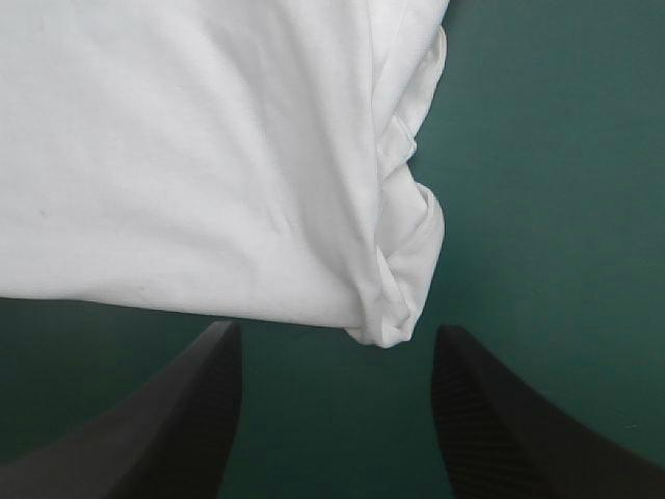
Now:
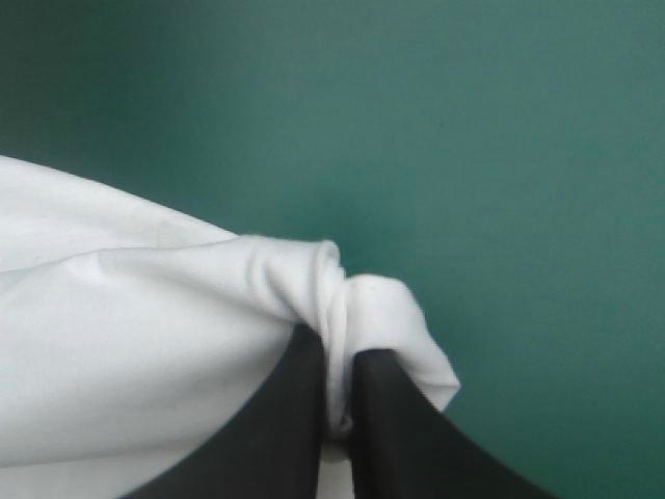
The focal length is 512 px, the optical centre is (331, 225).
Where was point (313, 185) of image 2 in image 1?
out of view
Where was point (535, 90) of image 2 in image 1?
out of view
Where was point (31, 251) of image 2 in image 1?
out of view
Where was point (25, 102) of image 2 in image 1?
out of view
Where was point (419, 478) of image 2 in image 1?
on the gripper
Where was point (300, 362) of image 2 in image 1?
on the gripper
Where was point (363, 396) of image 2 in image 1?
on the gripper
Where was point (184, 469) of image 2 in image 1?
on the gripper
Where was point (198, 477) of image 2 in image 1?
on the gripper
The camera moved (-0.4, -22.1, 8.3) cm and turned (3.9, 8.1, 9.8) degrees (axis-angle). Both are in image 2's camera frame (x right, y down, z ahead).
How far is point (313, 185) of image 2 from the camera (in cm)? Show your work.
Match in image 1: out of view, so can't triangulate
Depth by eye ≈ 19.9 cm
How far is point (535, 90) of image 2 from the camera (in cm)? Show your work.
Match in image 1: out of view, so can't triangulate
Depth by eye ≈ 19.7 cm
